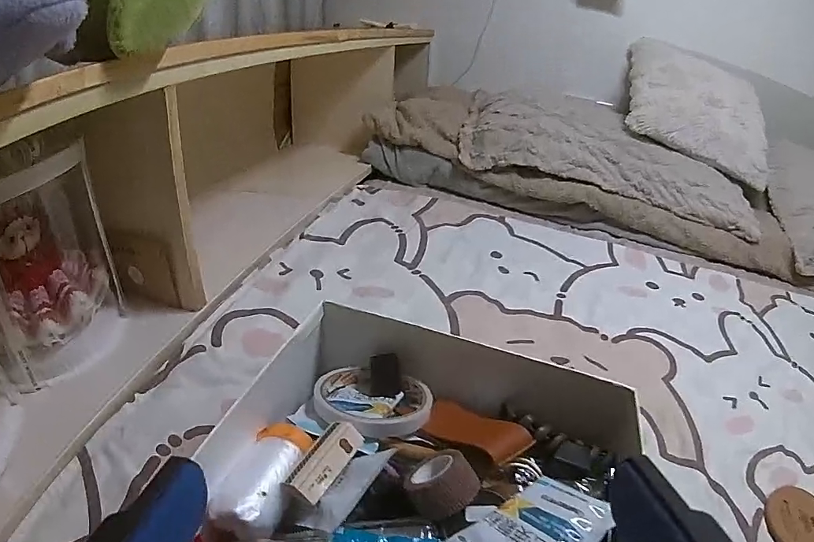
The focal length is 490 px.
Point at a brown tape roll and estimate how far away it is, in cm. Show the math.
Location: (441, 484)
Edges: (414, 504), (471, 467)
Size in pixels = √((471 - 414)² + (504 - 467)²) = 68 px
Physical size ≈ 4.0 cm
Distance from the camera = focal length × physical size / size in pixels = 490 × 4.0 / 68 = 28.8 cm
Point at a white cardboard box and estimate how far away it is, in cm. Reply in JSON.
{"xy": [595, 410], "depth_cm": 35.6}
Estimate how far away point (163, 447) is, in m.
0.369
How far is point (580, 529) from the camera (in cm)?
23.9
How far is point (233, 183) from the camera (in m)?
0.845
